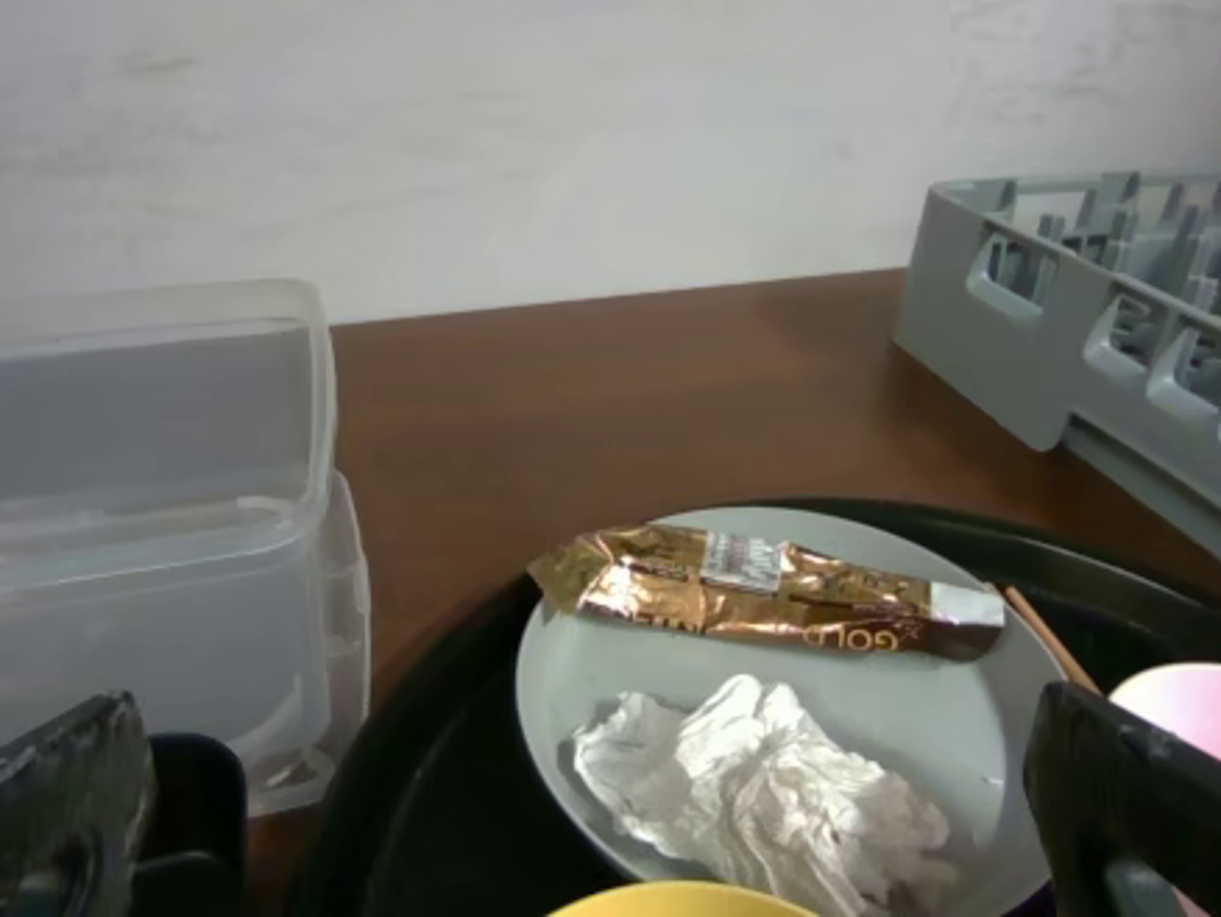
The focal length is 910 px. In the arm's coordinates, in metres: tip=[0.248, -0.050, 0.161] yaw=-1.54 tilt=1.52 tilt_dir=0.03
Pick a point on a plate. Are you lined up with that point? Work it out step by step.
Plate: at (584, 661)
Going straight down, the gripper lands: below the image
Gap right in the image: about -0.002 m
Gap up in the image: about 0.178 m
Image right, in the arm's axes = (cos(yaw), sin(yaw)) = (cos(-1.54), sin(-1.54)) = (0.031, -1.000)
Image up, in the arm's axes = (-sin(yaw), cos(yaw)) = (1.000, 0.031)
Move = gap right * image right + gap up * image up = -0.002 * (0.031, -1.000) + 0.178 * (1.000, 0.031) = (0.178, 0.008) m
Target = tip + move = (0.248, -0.050) + (0.178, 0.008) = (0.426, -0.042) m
Distance to move = sqrt(0.178^2 + 0.008^2) = 0.178 m
Lined up (within 0.02 m)? 0.178 >= 0.02, so no
